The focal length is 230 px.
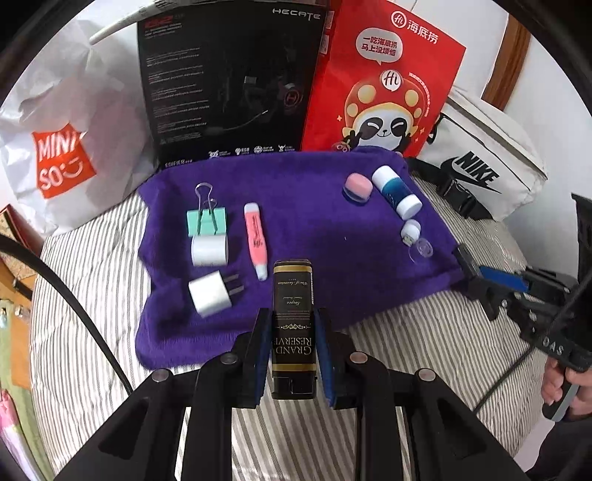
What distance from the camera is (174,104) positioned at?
0.20 meters

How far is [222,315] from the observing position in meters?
0.18

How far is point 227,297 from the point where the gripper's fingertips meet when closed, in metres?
0.07

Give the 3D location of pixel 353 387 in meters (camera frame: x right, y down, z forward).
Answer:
(0.022, 0.046, 0.068)

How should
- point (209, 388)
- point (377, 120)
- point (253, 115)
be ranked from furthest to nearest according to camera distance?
point (377, 120) → point (253, 115) → point (209, 388)

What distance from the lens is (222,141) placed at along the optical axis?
26.5cm

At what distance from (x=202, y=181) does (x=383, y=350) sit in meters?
0.27

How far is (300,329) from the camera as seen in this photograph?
114 millimetres

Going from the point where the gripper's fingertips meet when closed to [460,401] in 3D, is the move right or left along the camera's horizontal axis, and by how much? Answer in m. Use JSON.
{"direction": "right", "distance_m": 0.055}

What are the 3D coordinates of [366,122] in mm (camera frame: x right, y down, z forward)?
(106, -191, 270)

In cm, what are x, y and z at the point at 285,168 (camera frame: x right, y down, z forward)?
(-0.9, -11.2, 27.3)

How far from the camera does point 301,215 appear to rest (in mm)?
257

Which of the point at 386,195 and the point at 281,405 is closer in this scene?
the point at 281,405

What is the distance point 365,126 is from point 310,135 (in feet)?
0.27

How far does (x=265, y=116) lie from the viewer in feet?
0.83

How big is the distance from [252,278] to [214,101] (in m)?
0.21

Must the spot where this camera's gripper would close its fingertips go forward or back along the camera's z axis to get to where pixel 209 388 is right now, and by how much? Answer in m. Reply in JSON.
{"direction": "back", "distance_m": 0.070}

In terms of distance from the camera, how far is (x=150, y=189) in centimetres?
21.4

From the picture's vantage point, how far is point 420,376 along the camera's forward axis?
0.06m

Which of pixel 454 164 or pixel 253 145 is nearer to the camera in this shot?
pixel 253 145

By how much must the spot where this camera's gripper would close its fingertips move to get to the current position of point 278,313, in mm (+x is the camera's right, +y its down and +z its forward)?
(-7, -5, -13)

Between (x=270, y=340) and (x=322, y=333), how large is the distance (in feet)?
0.09

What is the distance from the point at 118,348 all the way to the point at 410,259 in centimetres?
33.0

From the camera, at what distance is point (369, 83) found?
219mm

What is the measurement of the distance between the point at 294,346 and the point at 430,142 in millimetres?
422

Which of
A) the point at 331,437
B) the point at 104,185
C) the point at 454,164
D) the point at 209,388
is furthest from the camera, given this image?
the point at 454,164

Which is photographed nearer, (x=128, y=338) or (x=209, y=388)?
(x=209, y=388)
